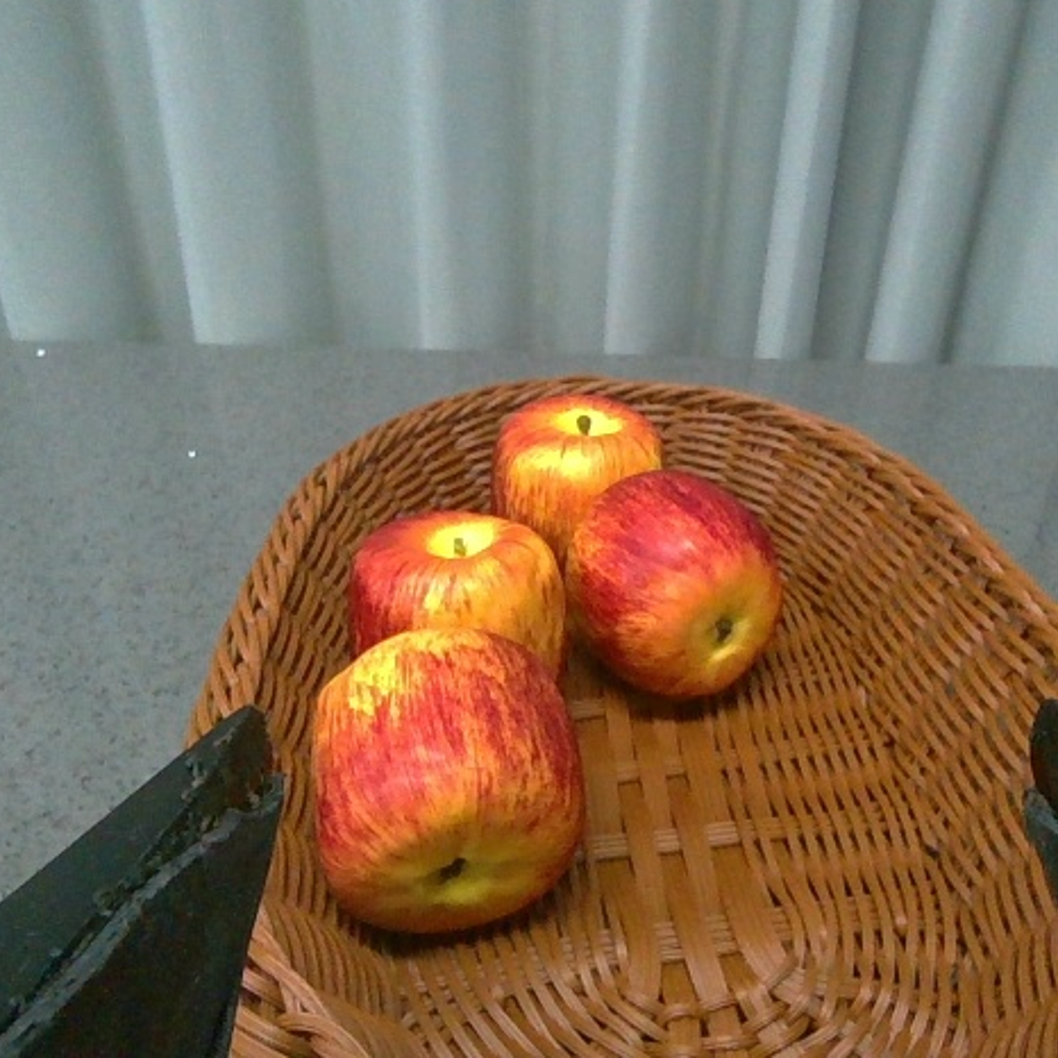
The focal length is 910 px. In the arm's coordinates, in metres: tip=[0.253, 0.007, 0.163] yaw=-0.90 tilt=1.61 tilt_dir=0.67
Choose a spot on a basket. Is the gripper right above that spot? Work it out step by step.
Basket: at (804, 877)
Where the gripper would land: below the picture
Gap right in the picture ≈ 0.065 m
Gap up in the picture ≈ 0.096 m
Picture right, in the arm's axes = (cos(yaw), sin(yaw)) = (cos(-0.90), sin(-0.90)) = (0.622, -0.783)
Picture up, in the arm's axes = (-sin(yaw), cos(yaw)) = (0.783, 0.622)
Move = gap right · picture right + gap up · picture up = 0.065 · (0.622, -0.783) + 0.096 · (0.783, 0.622) = (0.116, 0.009) m
Goal = tip + move = (0.253, 0.007) + (0.116, 0.009) = (0.369, 0.016) m
Distance to move = √(0.116² + 0.009²) = 0.116 m
Lined up (within 0.02 m)? 0.116 ≥ 0.02, so no
